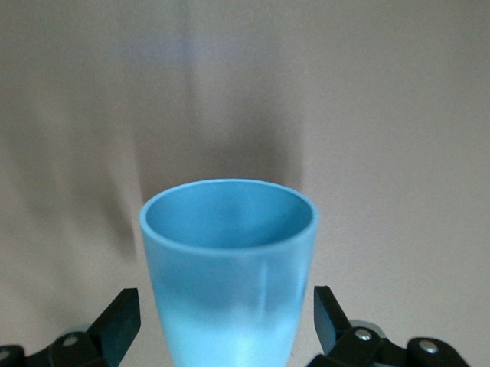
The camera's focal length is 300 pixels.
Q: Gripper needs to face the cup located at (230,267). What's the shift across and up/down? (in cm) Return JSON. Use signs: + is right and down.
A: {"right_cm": 0, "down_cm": -4}
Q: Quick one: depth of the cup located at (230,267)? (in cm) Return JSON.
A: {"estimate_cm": 11}
